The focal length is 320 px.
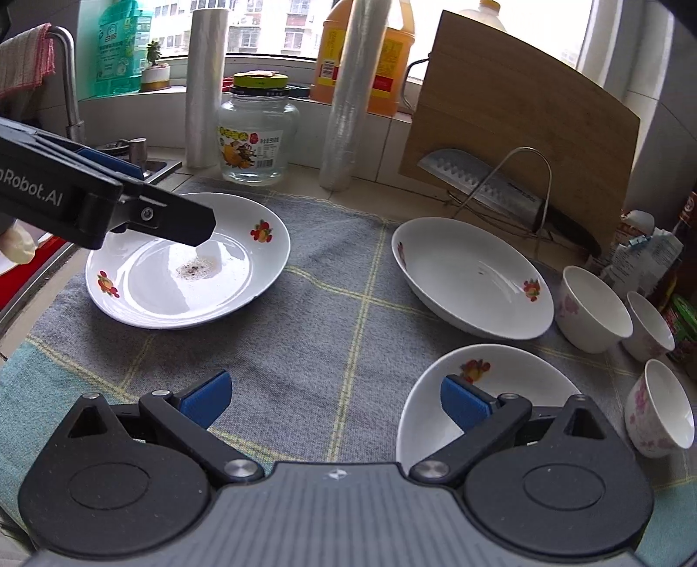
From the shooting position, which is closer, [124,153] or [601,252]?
[601,252]

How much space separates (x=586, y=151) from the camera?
32.6 cm

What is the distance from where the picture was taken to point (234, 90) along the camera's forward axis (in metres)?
0.341

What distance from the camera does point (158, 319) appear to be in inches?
8.52

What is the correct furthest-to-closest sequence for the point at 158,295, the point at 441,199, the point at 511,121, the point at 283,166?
the point at 441,199
the point at 283,166
the point at 511,121
the point at 158,295

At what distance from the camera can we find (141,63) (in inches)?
17.00

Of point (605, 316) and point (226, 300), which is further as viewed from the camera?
point (605, 316)

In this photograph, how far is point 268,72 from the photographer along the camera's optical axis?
0.343 metres

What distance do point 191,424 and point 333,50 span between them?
19.55 inches

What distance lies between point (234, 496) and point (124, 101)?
2.264 ft

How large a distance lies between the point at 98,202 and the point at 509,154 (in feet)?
1.352

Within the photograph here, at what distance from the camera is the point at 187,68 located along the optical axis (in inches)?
13.24

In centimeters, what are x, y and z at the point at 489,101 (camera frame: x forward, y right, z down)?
(32.8, 19.6, -25.3)

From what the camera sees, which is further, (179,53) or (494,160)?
(179,53)

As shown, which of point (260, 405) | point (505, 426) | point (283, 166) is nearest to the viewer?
point (505, 426)

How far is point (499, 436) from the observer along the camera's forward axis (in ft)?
0.223

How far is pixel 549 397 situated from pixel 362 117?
38.3cm

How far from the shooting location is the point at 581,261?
1.494 feet

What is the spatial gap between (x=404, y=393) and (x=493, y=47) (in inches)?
17.07

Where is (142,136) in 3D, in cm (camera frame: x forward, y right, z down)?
(48.4, -37.3, -31.1)

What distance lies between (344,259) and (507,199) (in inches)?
9.39

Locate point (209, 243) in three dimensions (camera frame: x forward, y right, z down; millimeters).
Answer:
(300, -126, -54)

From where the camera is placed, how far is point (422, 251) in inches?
13.49
